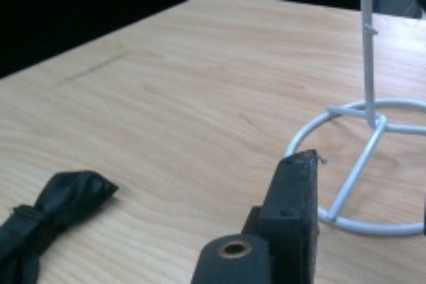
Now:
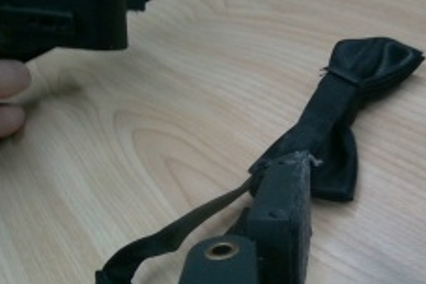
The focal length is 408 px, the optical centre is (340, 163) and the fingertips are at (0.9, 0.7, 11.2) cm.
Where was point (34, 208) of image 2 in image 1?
out of view
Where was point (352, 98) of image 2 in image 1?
[33, 231]
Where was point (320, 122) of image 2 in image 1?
out of view
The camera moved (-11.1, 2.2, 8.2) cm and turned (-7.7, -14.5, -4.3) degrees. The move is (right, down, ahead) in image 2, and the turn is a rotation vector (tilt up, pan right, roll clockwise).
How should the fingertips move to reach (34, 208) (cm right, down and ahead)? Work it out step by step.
Same point in image 1: out of view, so can't triangulate
Estimated depth: about 18.8 cm
Right of the camera: about -14.3 cm
Down from the camera: about 2.1 cm
From the fingertips = (right, down, depth) - fingertips = (-14.3, 2.1, 18.8) - (0.9, 0.7, 11.2) = (-15.2, 1.4, 7.6) cm
Between the fingers? no
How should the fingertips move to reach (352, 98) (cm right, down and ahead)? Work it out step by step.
Same point in image 1: (33, 231)
Lens distortion: small
Corrected for the turn = (33, 231) rotated by (7.7, 14.5, 4.3) degrees = (172, 154)
Parallax in x = 172 - 352 = -180 px
Pixels from centre = 172 - 340 = -168 px
Depth = (focal length * move right - pixels from centre * move ahead) / parallax = (408 * (-11.1) - (-168) * 8.2) / (-180) = (-4528.8 - (-1377.6)) / (-180) = -3151.2 / (-180) = 17.5 cm
Right of the camera = (x - centre x) * depth / focal length = (352 - 340) * 17.5 / 408 = 0.5 cm
Down from the camera = (y - centre y) * depth / focal length = (98 - 163) * 17.5 / 408 = -2.8 cm
From the fingertips = (right, down, depth) - fingertips = (0.5, -2.8, 17.5) - (0.9, 0.7, 11.2) = (-0.4, -3.5, 6.3) cm
Between the fingers? no
